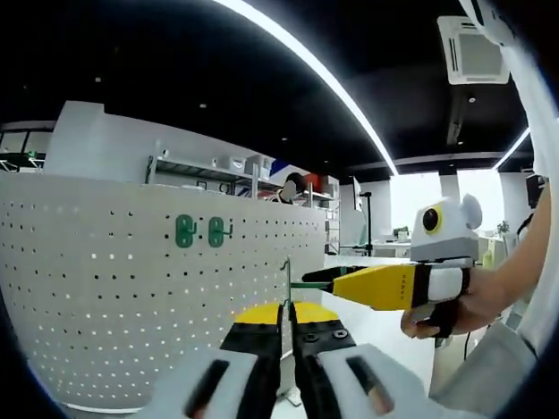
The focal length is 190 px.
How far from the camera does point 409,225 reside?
4250 mm

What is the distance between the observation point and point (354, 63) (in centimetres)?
170.0

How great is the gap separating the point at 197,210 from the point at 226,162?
2863mm

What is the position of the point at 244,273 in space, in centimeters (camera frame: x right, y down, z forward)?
(-5.9, 10.8, 30.2)

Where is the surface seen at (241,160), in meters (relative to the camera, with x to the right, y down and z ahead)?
(-0.548, -0.717, 2.661)

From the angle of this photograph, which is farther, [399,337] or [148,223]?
[399,337]

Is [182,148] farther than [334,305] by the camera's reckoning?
Yes

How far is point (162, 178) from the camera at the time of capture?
2.23 metres

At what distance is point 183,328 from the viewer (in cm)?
21.0

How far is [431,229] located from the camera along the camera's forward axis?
142 millimetres

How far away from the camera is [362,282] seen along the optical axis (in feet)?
0.34

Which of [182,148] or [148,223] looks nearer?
[148,223]

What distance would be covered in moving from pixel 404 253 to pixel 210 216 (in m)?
3.70

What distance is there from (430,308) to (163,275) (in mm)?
291

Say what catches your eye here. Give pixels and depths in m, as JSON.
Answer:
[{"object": "white pegboard", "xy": [129, 291], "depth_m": 0.163}]

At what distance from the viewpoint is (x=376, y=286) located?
0.10 meters

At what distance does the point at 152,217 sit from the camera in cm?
20.0

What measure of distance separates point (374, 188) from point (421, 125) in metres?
2.74
